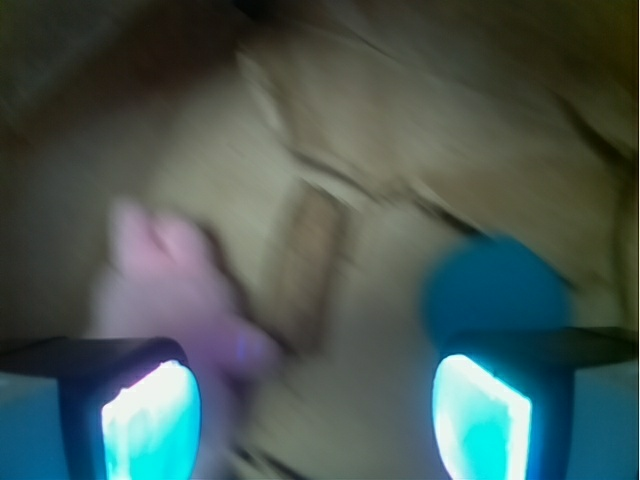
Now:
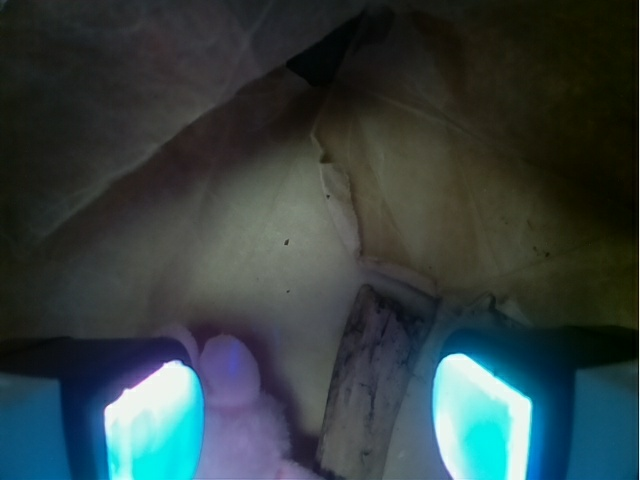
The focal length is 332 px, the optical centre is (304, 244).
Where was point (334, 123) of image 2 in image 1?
[269, 45]
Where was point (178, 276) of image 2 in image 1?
[138, 175]
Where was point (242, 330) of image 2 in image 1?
[193, 223]
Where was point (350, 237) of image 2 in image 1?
[277, 124]
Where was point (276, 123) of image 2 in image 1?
[223, 49]
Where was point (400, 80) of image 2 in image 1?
[323, 10]
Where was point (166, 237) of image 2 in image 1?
[128, 141]
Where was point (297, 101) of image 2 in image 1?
[241, 31]
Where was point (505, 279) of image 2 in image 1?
[419, 173]
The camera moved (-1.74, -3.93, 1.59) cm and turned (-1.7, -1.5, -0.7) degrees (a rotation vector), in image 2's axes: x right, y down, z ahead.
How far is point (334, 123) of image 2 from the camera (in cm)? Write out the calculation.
Same point in image 1: (269, 45)
Lens distortion: too large to triangulate
Depth by eye ≈ 9.8 cm
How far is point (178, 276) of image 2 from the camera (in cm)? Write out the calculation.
Same point in image 1: (138, 175)
Lens distortion: small
With the camera's turn undone = (138, 175) rotated by (1.7, 1.5, 0.7) degrees = (149, 164)
Parallax in y = 164 - 276 = -112 px
Pixels from centre = 164 - 244 = -80 px
Depth = (focal length · move down - pixels from centre · move ahead) / parallax = (332 · (-3.93) - (-80) · 1.59) / (-112) = (-1304.76 - (-127.2)) / (-112) = -1177.56 / (-112) = 10.5 cm
